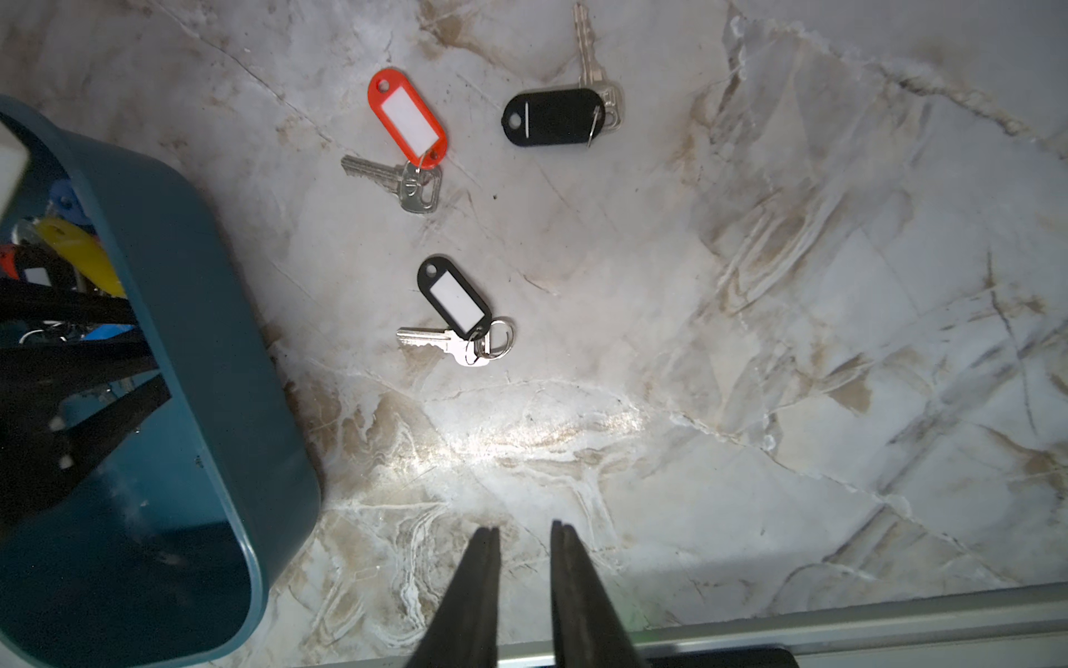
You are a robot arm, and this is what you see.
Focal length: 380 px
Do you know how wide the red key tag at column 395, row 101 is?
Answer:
2.2cm
